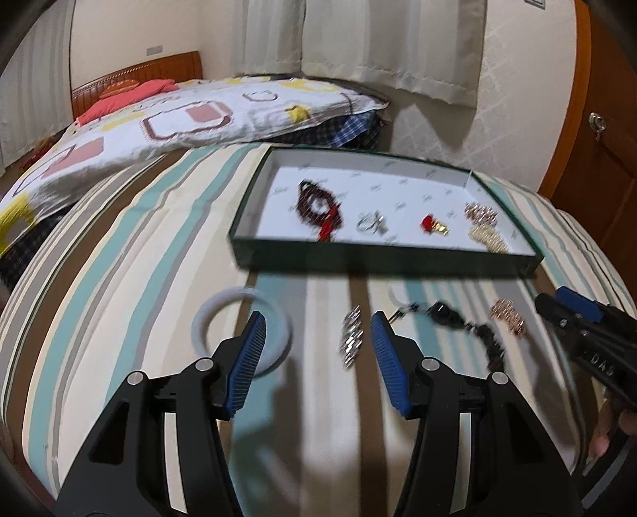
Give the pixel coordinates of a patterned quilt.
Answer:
(179, 115)

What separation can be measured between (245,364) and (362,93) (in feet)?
3.596

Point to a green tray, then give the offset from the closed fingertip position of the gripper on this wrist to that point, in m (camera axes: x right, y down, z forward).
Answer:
[382, 261], offset (0.051, -0.031, 0.061)

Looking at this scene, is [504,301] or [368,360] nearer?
[368,360]

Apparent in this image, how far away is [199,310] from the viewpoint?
0.163 meters

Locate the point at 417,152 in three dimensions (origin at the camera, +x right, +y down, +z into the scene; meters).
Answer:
(0.422, -0.447, 0.931)

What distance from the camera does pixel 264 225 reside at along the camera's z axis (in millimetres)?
242

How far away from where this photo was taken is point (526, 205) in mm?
349

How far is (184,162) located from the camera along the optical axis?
368 mm

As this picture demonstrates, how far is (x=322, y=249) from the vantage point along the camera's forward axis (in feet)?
0.600

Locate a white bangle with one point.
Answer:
[207,322]

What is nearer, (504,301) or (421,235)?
(504,301)

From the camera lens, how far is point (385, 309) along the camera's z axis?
0.181 meters

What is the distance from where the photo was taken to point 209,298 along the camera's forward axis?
17.3 cm

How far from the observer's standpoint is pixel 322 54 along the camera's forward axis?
86.2 cm

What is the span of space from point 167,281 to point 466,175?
442mm

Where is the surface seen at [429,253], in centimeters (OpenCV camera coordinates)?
(9.0, -0.3, 18.4)

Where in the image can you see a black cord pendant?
(446,314)

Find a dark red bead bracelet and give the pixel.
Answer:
(315, 201)

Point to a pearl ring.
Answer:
[372,223]

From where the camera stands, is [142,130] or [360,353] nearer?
[360,353]

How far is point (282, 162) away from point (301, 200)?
12.1cm

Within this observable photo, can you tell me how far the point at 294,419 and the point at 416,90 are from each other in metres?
1.037
